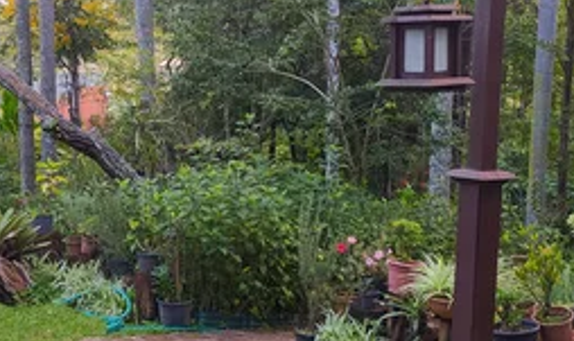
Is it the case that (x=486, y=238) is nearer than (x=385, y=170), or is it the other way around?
(x=486, y=238)

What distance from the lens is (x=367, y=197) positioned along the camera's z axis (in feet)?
22.8

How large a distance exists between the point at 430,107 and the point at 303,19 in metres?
1.37

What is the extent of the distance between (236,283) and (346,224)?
2.84 ft

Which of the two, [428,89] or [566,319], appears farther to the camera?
[566,319]

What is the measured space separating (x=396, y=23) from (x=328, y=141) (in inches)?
190

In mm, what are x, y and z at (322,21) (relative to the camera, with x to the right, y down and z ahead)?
(283, -1264, 7739)

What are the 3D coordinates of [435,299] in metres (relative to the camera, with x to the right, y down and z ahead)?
(0.74, 0.66, 4.65)

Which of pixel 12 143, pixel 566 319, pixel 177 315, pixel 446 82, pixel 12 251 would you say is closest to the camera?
pixel 446 82

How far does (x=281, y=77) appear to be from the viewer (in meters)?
8.36

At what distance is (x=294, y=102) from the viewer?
25.0 ft

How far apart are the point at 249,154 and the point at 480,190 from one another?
4755mm

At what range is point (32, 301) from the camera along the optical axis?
6.31 meters

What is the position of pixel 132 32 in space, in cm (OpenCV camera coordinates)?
(-246, -219, 1405)

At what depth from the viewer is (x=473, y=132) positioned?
292 cm

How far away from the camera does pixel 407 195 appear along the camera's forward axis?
22.4 ft

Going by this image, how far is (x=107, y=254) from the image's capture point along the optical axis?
6730 millimetres

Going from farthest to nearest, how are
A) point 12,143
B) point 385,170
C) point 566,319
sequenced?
point 12,143, point 385,170, point 566,319

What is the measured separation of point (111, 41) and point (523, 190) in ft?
19.2

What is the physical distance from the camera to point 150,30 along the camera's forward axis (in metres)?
9.12

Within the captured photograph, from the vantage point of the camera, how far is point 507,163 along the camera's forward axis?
9997 mm

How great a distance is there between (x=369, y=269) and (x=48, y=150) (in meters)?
5.94
